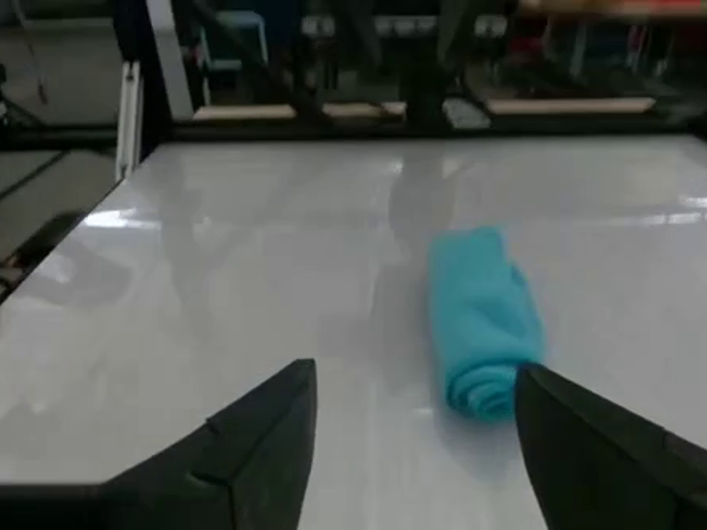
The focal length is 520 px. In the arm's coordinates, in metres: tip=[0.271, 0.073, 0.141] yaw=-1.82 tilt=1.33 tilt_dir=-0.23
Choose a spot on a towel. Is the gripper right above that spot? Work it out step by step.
Towel: pixel (484, 320)
Spot straight below the gripper: below the image
Offset right in the image: about 0.047 m
Offset up in the image: about 0.154 m
Image right, in the arm's axes = (cos(yaw), sin(yaw)) = (cos(-1.82), sin(-1.82)) = (-0.247, -0.969)
Image up, in the arm's axes = (-sin(yaw), cos(yaw)) = (0.969, -0.247)
Move = offset right * image right + offset up * image up = 0.047 * (-0.247, -0.969) + 0.154 * (0.969, -0.247) = (0.138, -0.084) m
Goal = tip + move = (0.271, 0.073) + (0.138, -0.084) = (0.409, -0.011) m
Distance to move = sqrt(0.138^2 + (-0.084)^2) = 0.162 m
Lined up (within 0.02 m)? 0.162 >= 0.02, so no
